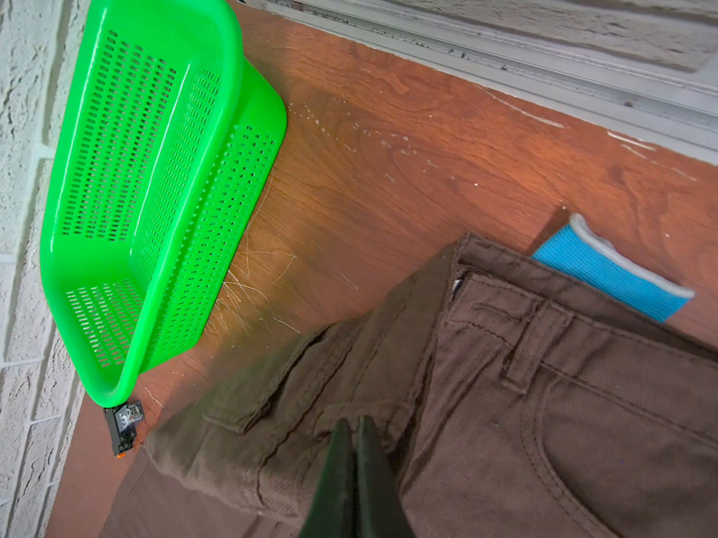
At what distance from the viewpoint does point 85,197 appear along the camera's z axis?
38.7 centimetres

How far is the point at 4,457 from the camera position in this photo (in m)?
0.520

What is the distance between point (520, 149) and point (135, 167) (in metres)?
0.460

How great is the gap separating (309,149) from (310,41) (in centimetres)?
10.0

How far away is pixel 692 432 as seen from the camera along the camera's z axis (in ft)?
0.525

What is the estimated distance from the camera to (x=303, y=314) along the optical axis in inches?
11.77

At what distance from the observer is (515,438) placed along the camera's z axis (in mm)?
193

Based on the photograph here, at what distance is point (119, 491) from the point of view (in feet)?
1.592

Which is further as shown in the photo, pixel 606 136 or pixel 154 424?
pixel 154 424

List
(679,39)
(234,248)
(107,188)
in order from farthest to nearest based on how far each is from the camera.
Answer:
(107,188) → (234,248) → (679,39)

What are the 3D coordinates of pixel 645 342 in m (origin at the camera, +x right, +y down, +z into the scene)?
(0.160, 0.038, 0.171)

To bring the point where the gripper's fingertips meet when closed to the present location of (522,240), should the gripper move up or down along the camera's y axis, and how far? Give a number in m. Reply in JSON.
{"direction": "up", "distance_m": 0.067}

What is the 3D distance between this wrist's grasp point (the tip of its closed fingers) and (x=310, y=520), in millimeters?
36

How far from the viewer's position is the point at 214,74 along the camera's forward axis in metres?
0.354

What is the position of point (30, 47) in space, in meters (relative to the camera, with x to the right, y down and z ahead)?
(-0.350, -0.222, 0.313)

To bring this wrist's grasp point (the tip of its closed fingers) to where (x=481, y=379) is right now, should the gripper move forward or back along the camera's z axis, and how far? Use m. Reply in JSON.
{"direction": "forward", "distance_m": 0.111}

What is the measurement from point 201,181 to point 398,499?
9.10 inches

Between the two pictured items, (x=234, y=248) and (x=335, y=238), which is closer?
(x=335, y=238)

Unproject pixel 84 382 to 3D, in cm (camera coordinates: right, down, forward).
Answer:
(-29.3, 11.3, 32.1)

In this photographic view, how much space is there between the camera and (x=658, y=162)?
17.1cm

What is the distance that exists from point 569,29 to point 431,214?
0.149 meters

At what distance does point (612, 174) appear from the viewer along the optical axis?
18.2 cm

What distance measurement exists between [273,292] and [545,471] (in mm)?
259

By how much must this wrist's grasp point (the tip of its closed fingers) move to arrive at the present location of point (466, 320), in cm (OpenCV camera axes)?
(7.6, -1.5, 11.6)

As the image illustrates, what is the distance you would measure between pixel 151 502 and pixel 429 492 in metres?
0.456

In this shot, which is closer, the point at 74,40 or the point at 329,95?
the point at 329,95

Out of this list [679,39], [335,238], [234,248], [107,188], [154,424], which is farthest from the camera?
[154,424]
